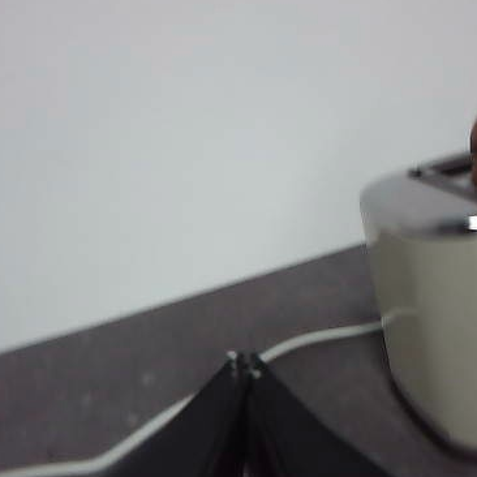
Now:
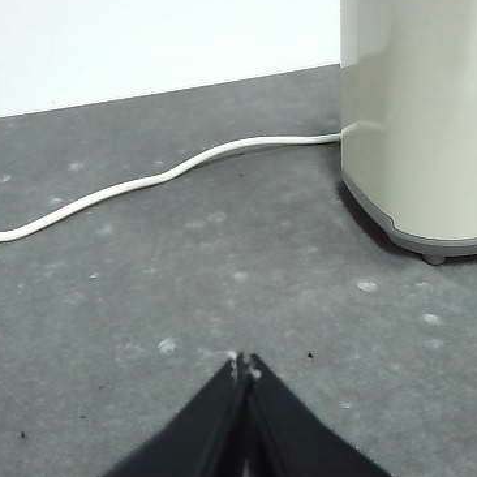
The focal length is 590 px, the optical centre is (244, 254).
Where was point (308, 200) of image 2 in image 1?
[364, 400]
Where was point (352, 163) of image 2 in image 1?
[400, 371]
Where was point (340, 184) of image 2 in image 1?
[392, 383]
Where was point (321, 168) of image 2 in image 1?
[370, 364]
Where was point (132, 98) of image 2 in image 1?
[188, 297]
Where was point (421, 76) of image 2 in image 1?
[448, 314]
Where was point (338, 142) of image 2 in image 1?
[381, 333]
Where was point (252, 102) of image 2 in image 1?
[297, 292]
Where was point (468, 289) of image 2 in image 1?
out of view
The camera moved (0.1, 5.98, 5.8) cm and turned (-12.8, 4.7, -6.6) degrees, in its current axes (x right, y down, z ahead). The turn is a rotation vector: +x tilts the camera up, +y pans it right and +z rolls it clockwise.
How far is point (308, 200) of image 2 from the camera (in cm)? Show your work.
Same point in image 1: (364, 400)
Lens distortion: small
With the camera's turn undone = (364, 400) rotated by (12.8, -4.7, 6.6) degrees = (302, 274)
Disparity in y = 274 − 200 = 74 px
Pixels from centre = 274 − 254 = 20 px
Depth = (focal length × move down − pixels from centre × move ahead) ÷ disparity = (590 × 5.98 − 20 × 5.8) ÷ 74 = (3528.2 − 116) ÷ 74 = 3412.2 ÷ 74 = 46.1 cm
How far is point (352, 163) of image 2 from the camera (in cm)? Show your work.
Same point in image 1: (400, 371)
Lens distortion: small
With the camera's turn undone = (400, 371) rotated by (12.8, -4.7, 6.6) degrees = (340, 251)
Disparity in y = 251 − 163 = 88 px
Pixels from centre = 251 − 254 = -3 px
Depth = (focal length × move down − pixels from centre × move ahead) ÷ disparity = (590 × 5.98 − (-3) × 5.8) ÷ 88 = (3528.2 − (-17.4)) ÷ 88 = 3545.6 ÷ 88 = 40.3 cm
